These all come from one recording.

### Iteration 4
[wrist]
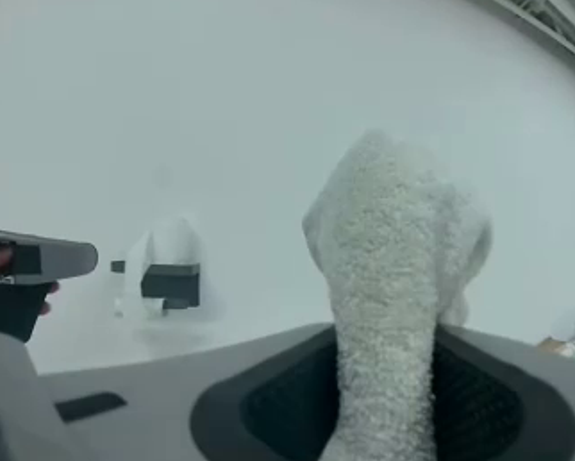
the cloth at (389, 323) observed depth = 3.4 in
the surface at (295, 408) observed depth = 3.1 in
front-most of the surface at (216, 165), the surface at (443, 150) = the surface at (216, 165)

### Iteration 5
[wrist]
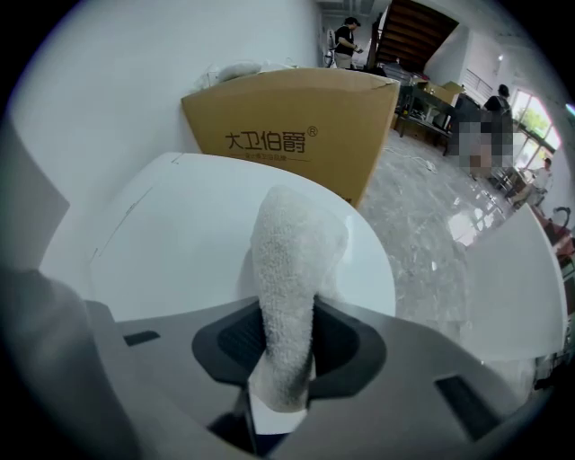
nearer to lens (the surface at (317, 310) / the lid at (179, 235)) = the surface at (317, 310)
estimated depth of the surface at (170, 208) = 7.7 in
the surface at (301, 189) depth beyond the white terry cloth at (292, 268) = 4.3 in

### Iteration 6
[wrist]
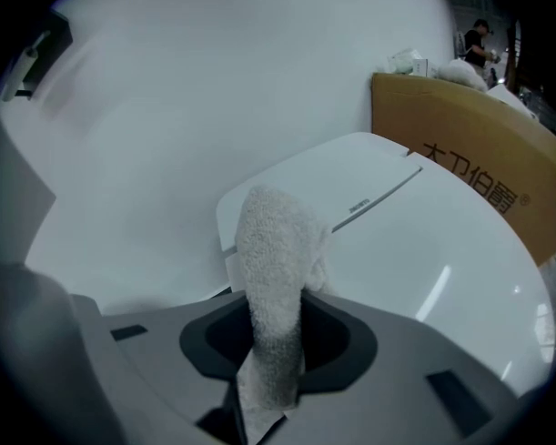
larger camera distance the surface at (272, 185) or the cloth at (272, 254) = the surface at (272, 185)

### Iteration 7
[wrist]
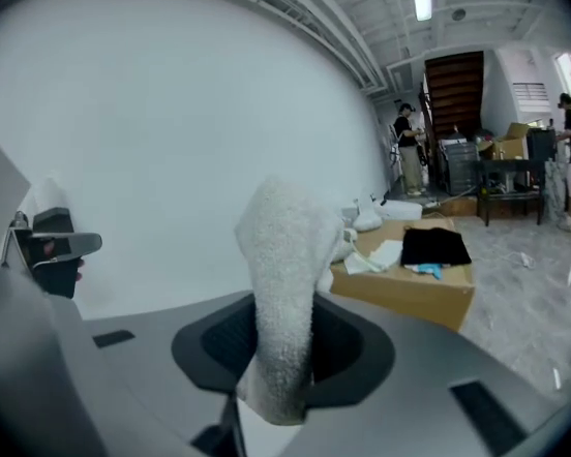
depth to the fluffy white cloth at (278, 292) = 3.5 in
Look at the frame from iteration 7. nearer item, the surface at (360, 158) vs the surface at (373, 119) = the surface at (360, 158)
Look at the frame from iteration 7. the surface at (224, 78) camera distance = 21.6 in
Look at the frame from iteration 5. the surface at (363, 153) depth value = 15.1 in
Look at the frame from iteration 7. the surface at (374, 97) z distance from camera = 102.7 in
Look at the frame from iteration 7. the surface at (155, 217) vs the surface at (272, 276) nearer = the surface at (272, 276)
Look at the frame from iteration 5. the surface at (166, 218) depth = 7.3 in
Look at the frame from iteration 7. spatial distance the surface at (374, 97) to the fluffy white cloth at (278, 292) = 175.5 in
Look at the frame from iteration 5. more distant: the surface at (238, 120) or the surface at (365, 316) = the surface at (238, 120)
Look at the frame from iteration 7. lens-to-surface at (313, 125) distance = 41.8 in
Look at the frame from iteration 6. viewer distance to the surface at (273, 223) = 4.0 in
